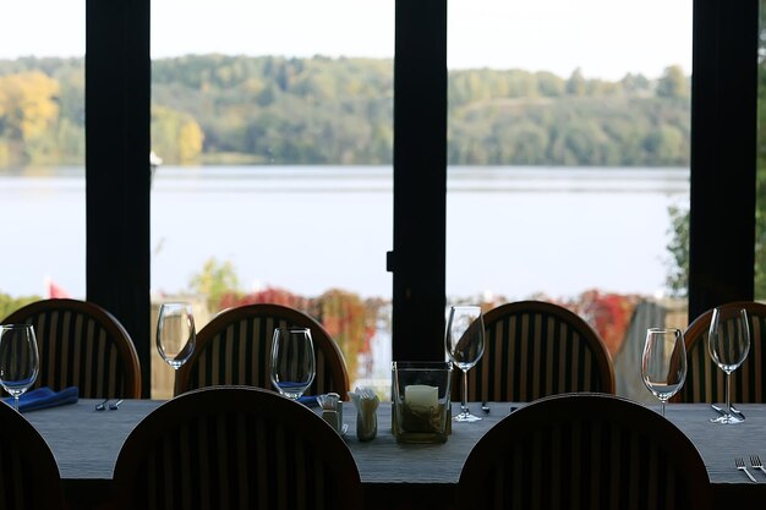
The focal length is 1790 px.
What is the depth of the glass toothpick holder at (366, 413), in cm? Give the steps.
Endpoints: (360, 385), (369, 441)
True span ≈ 11.7 cm
Span in pixels = √((369 - 360)² + (441 - 385)²) = 57 px
Distance = focal length · true span / span in pixels = 1790 · 11.7 / 57 = 367.4 cm
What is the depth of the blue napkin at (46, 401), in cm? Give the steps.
Endpoints: (6, 403), (78, 390)
True span ≈ 17.7 cm
Span in pixels = √((78 - 6)² + (403 - 390)²) = 73 px
Distance = focal length · true span / span in pixels = 1790 · 17.7 / 73 = 434.0 cm
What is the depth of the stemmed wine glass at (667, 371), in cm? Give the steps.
Endpoints: (667, 328), (662, 415)
True span ≈ 17.6 cm
Span in pixels = √((667 - 662)² + (415 - 328)²) = 87 px
Distance = focal length · true span / span in pixels = 1790 · 17.6 / 87 = 362.1 cm
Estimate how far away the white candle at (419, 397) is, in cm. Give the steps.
Endpoints: (404, 396), (438, 396)
True span ≈ 7.0 cm
Span in pixels = 438 - 404 = 34 px
Distance = focal length · true span / span in pixels = 1790 · 7.0 / 34 = 368.5 cm
